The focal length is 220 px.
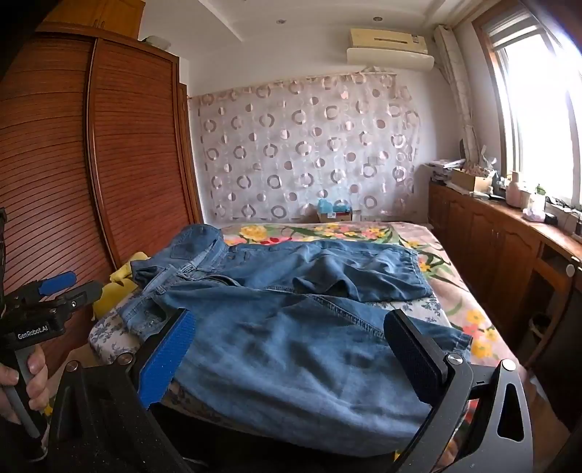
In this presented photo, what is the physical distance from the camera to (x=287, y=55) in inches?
63.33

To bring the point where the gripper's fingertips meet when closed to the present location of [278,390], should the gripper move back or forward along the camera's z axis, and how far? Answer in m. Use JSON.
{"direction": "forward", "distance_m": 0.056}

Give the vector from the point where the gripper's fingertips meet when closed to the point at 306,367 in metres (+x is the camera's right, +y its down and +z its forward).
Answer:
(0.018, 0.089, 0.087)

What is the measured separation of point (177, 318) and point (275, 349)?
17.8cm

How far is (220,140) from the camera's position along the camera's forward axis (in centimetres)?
205.4

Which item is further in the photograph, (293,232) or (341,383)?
(293,232)

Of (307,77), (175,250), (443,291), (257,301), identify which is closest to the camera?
(257,301)

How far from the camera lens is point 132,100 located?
77.6 centimetres

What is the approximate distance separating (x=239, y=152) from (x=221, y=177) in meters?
0.332

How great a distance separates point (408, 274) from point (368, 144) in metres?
1.844

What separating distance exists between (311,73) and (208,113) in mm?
1131

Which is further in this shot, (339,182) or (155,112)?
(339,182)

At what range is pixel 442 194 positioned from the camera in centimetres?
159.9

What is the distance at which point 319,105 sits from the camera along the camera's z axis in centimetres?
177.1

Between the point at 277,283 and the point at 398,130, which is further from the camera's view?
the point at 398,130

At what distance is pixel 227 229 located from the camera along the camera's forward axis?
1487 millimetres

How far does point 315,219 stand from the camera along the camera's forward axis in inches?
87.21

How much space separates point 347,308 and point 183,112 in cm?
162.9

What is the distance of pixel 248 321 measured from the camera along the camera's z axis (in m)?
0.301

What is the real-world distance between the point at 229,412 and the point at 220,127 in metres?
2.399

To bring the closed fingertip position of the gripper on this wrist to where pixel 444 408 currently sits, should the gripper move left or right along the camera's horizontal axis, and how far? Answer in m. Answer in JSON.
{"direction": "right", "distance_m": 0.043}

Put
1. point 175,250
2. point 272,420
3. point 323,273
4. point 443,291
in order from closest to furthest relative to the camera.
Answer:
point 272,420 → point 323,273 → point 175,250 → point 443,291

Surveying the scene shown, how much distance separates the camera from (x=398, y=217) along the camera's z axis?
2.009m

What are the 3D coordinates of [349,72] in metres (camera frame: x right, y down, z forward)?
(0.571, -1.661, 1.582)

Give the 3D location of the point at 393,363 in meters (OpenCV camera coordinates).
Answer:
(0.115, 0.124, 0.204)

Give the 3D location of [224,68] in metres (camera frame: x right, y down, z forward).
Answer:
(-0.679, -1.923, 1.743)

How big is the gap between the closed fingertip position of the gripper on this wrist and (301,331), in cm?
15.9
